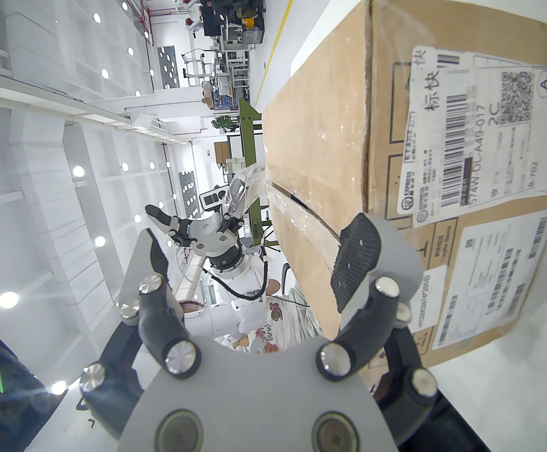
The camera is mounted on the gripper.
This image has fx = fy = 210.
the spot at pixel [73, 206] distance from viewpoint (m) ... 4.0
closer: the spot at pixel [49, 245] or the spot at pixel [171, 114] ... spot at pixel [49, 245]
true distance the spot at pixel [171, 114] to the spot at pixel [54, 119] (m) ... 2.5
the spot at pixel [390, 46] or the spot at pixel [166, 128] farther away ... spot at pixel [166, 128]
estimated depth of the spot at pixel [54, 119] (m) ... 3.7
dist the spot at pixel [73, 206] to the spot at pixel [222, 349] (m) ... 5.6
